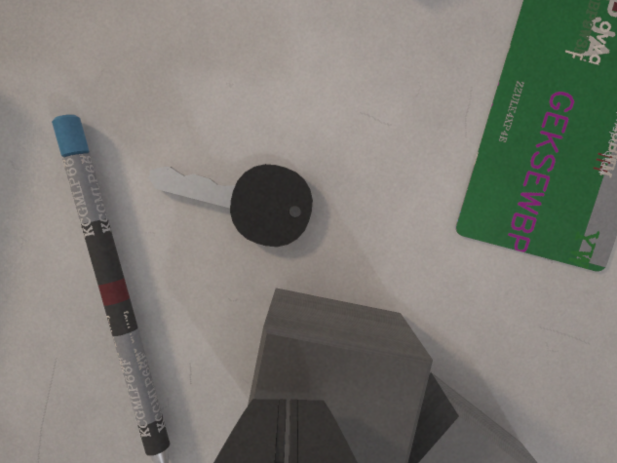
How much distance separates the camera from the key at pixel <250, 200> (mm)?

152

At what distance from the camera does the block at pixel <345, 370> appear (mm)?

116

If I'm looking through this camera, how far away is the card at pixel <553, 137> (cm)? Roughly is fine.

15

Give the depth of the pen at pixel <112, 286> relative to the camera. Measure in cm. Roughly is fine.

15

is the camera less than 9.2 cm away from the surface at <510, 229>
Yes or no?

no

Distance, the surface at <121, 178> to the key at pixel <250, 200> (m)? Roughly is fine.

0.04

